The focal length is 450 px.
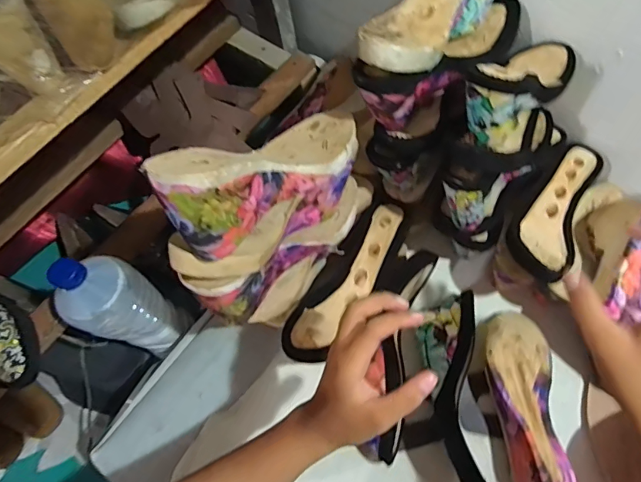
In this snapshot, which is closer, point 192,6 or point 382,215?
point 192,6

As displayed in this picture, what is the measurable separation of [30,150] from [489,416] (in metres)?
0.57

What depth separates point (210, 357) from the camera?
62.4 cm

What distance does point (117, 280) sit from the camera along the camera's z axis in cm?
55.1

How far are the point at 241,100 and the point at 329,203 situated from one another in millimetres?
309

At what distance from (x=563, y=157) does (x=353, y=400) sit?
0.46m

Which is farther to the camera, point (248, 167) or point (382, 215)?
point (382, 215)

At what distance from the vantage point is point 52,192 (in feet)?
2.32

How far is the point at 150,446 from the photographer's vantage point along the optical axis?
0.59m

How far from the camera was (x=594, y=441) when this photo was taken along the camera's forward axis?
0.52 metres

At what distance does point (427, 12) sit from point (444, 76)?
0.232 ft

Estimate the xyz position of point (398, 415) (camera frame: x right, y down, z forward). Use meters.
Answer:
(0.060, 0.130, 0.345)

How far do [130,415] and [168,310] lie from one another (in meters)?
0.13

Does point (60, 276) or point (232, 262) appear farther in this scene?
point (60, 276)

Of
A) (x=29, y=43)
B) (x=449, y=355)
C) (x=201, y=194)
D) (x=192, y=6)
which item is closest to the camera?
(x=201, y=194)

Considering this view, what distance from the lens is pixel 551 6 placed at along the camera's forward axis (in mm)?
479

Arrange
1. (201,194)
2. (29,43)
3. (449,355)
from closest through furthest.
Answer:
(201,194), (29,43), (449,355)

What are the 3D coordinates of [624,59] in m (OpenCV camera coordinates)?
(0.352, -0.210, 0.467)

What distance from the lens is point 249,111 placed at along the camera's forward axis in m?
0.73

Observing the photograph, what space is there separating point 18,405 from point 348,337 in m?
0.65

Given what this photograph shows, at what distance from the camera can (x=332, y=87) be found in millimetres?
750

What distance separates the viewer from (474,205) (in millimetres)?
473

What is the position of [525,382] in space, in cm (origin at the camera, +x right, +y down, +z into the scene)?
(24.4, 16.7, 51.9)
